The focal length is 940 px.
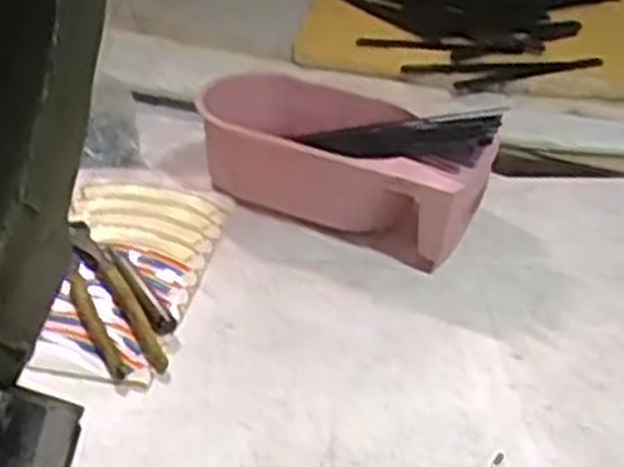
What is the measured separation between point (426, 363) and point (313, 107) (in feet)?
1.01

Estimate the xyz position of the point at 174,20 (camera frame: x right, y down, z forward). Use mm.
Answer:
(-160, -249, 1092)

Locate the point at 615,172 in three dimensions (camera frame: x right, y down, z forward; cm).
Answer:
(33.3, -6.7, 101.6)

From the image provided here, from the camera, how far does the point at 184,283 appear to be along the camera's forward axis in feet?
2.60

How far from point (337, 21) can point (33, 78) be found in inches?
37.88

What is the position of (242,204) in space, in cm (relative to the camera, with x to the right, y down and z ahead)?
(-6.5, -2.7, 87.7)

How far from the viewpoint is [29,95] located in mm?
211

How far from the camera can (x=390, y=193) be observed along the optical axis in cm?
80.0

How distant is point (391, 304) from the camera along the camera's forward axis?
793mm

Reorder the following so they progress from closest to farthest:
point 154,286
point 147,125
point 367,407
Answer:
point 367,407 → point 154,286 → point 147,125

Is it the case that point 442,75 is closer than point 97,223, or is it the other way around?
point 97,223

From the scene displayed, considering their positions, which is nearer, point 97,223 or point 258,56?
point 97,223

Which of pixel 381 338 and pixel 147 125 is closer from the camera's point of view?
pixel 381 338

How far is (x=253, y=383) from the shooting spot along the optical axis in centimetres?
70.7

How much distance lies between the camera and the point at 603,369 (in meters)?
0.76

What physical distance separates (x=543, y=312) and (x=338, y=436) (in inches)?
9.12

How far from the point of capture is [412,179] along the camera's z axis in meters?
0.79

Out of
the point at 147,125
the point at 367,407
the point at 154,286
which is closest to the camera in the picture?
the point at 367,407

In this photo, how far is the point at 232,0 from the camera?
1125mm

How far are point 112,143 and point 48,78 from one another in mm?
772

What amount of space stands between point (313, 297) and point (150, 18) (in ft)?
1.53

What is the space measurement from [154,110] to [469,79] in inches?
14.64

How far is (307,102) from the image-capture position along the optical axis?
929 millimetres
